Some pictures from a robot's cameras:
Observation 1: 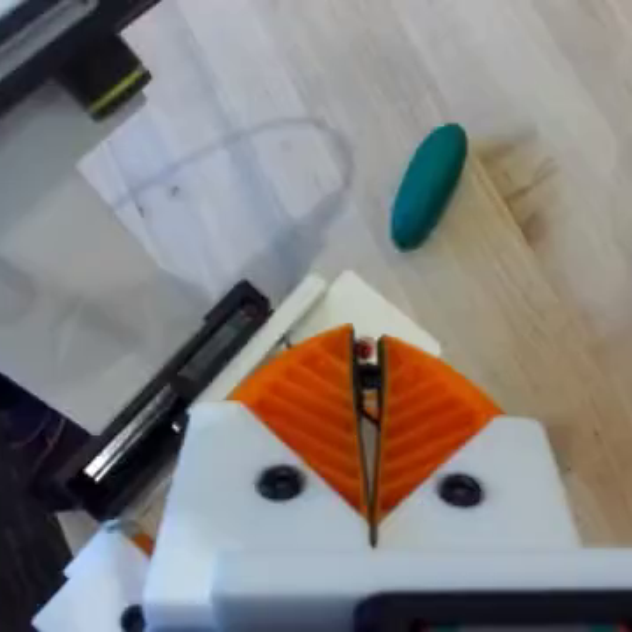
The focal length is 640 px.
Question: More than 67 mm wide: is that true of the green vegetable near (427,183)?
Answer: no

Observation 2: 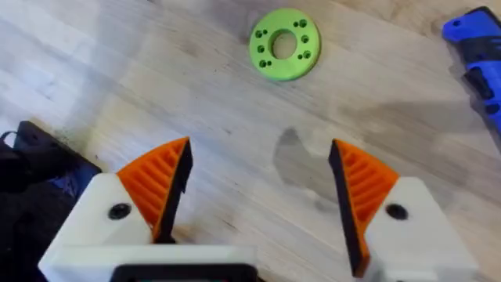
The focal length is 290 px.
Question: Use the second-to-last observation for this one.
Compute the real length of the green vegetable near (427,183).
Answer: 92 mm

